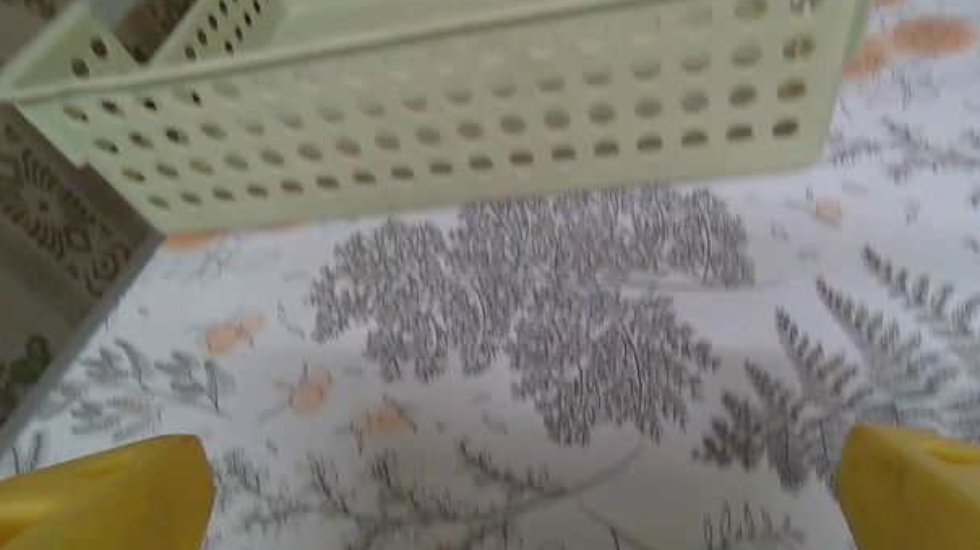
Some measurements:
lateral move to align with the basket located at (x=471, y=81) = left 1.5cm
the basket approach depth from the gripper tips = 13.1cm
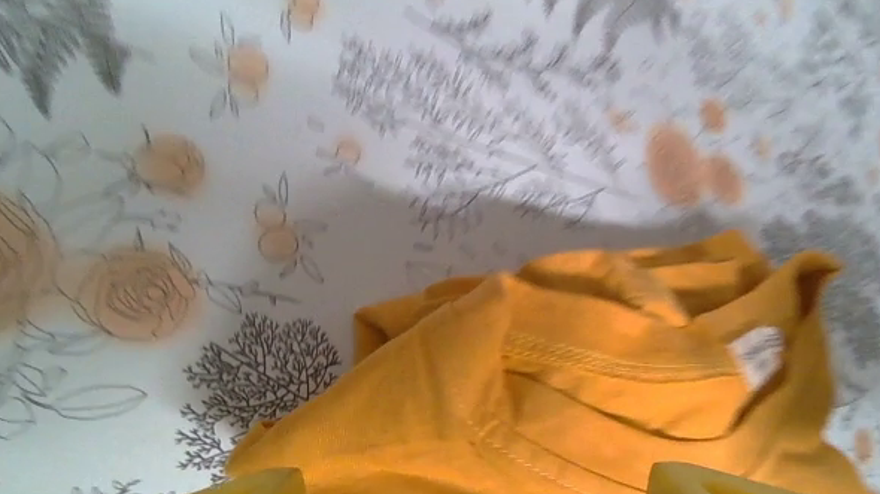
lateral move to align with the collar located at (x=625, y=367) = right 4.5cm
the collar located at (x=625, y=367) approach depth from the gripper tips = 7.2cm
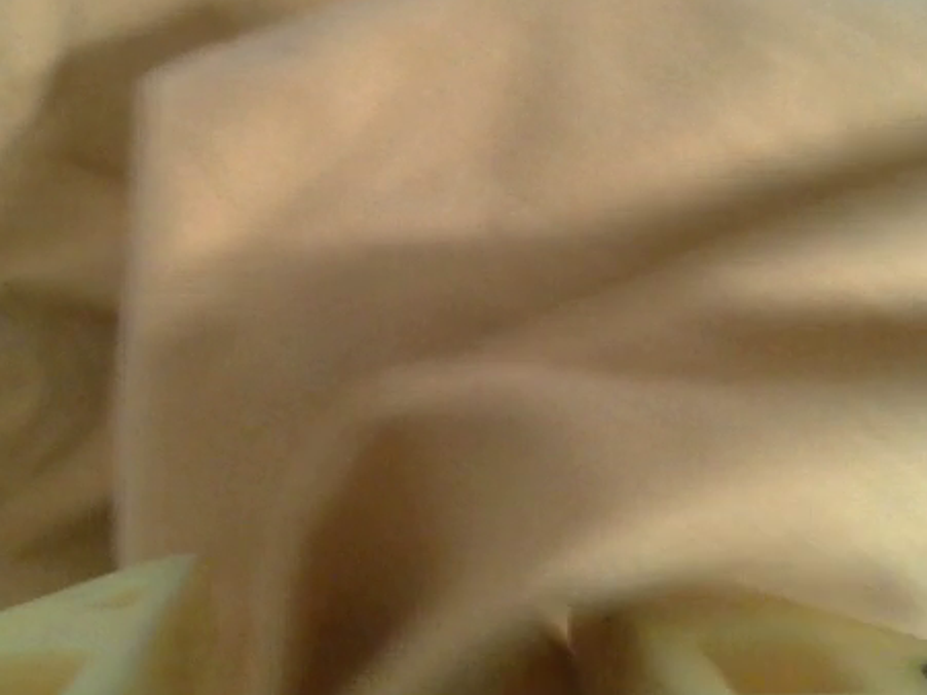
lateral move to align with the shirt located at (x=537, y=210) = right 1.8cm
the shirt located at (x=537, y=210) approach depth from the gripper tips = 2.3cm
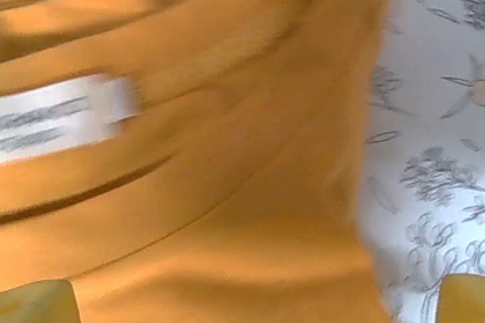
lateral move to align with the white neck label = left 5.2cm
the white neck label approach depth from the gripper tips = 4.1cm
